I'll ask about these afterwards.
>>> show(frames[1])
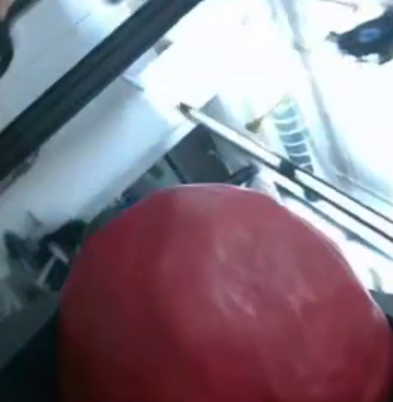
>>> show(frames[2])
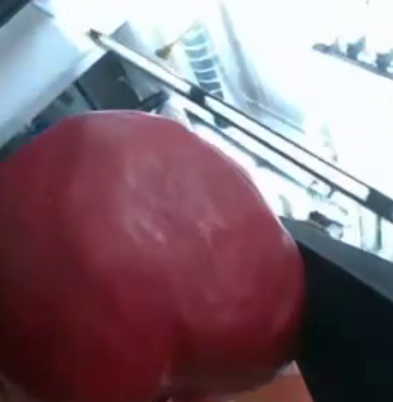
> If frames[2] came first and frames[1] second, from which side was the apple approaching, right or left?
left
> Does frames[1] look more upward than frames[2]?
yes
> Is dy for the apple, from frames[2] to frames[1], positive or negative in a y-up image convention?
negative
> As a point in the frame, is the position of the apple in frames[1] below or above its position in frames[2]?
below
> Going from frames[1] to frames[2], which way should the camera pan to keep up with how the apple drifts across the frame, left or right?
left
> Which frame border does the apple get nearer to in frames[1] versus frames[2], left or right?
right
